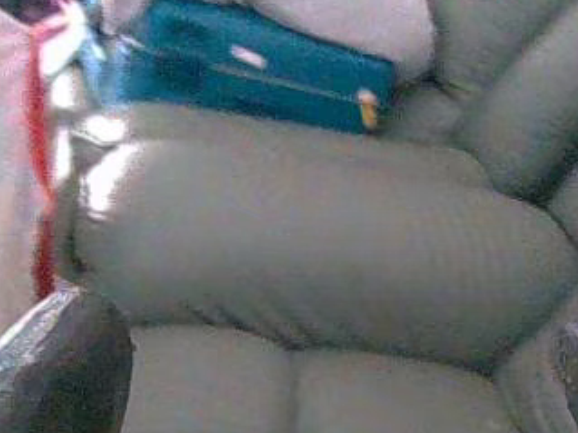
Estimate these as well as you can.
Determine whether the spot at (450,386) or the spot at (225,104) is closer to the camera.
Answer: The spot at (450,386) is closest.
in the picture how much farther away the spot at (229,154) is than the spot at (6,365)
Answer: Looks like 82.0cm.
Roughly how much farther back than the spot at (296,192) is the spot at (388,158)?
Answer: Roughly 21.6cm.
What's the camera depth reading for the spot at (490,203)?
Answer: Close to 97.3cm.
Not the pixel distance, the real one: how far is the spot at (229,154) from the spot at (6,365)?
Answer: roughly 82.5cm
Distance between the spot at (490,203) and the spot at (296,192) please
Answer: I get 27.8cm.
